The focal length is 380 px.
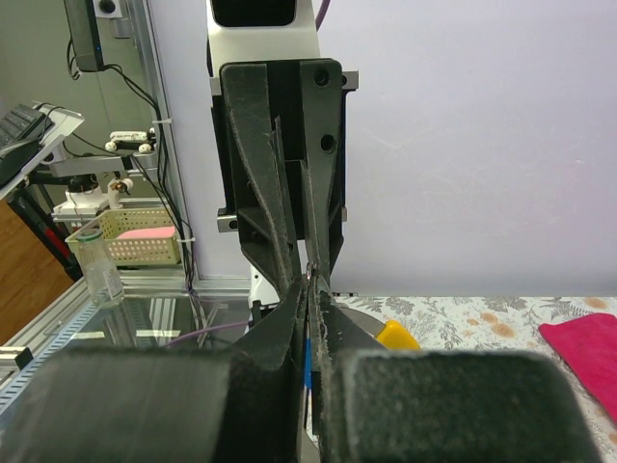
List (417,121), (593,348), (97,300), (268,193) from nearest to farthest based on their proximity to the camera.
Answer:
(268,193)
(593,348)
(417,121)
(97,300)

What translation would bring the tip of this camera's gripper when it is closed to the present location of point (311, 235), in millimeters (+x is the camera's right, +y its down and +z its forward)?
(1, -19, 20)

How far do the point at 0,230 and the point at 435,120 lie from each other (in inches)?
88.01

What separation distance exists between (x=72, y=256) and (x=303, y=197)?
1.715m

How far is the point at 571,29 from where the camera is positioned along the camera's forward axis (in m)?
0.650

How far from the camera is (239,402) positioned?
33 millimetres

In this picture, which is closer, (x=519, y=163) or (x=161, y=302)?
(x=519, y=163)

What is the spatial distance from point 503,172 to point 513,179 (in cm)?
2.7

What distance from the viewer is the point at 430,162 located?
76.3 centimetres

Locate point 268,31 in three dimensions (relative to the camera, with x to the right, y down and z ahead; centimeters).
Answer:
(-2.3, -10.8, 19.7)

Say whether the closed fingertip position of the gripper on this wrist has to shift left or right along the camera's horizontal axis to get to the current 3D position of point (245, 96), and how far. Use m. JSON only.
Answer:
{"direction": "left", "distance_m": 0.031}

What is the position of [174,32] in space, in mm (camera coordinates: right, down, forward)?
(-253, -373, 685)

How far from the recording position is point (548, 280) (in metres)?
0.857

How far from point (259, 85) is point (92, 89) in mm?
2497

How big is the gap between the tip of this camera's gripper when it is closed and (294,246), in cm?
2.4

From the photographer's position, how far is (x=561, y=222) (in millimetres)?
797

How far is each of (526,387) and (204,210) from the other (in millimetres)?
846

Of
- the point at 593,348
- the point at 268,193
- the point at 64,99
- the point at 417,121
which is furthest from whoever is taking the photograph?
the point at 64,99

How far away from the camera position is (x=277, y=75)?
0.192m

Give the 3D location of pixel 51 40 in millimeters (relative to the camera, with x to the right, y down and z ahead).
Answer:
(-1460, -1098, 2093)

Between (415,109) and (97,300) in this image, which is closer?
(415,109)

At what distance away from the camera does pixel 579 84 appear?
685 mm

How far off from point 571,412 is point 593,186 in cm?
92.3

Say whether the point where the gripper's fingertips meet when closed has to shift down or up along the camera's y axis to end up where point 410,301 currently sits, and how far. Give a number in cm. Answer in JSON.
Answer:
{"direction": "down", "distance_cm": 12.0}

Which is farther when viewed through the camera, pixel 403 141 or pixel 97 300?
pixel 97 300

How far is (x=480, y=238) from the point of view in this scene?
82.5cm

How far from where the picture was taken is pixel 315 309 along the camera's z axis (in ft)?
0.347
